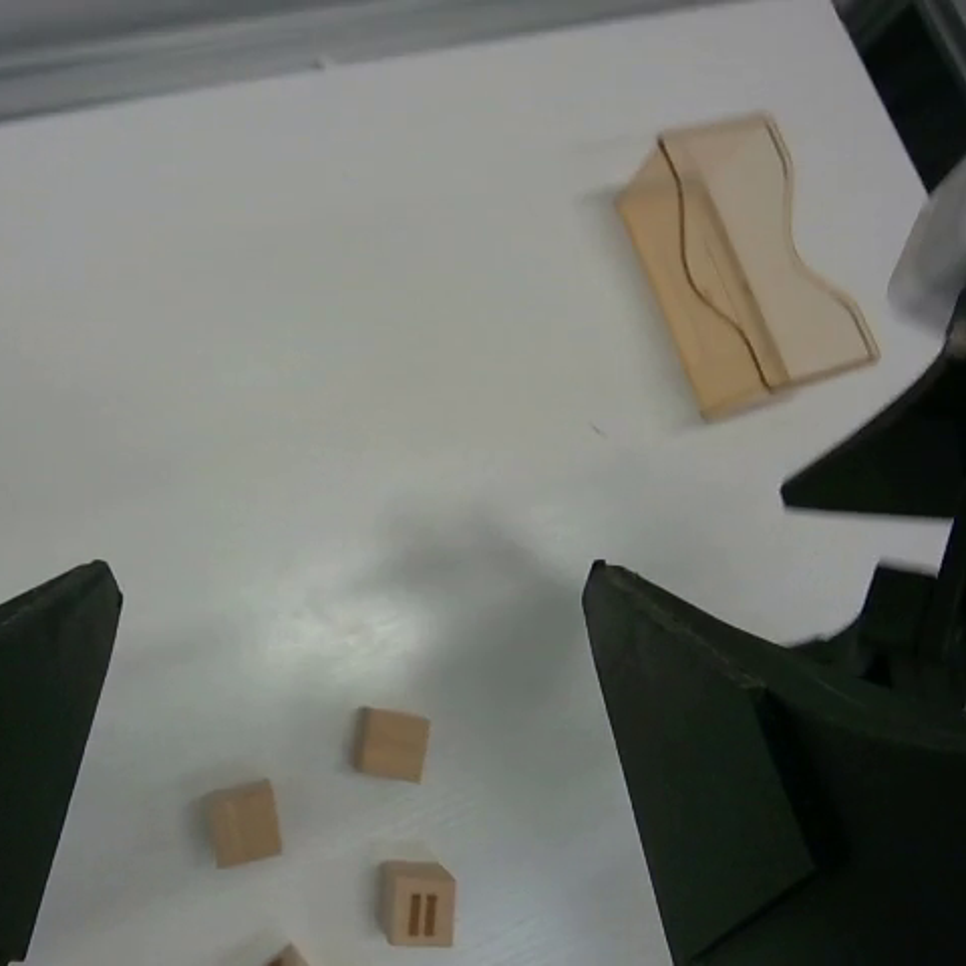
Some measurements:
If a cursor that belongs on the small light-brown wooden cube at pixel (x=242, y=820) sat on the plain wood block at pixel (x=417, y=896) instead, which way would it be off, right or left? Right.
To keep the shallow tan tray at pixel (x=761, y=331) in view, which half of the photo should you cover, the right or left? Left.
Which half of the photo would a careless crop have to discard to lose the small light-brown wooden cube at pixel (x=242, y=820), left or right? Left.
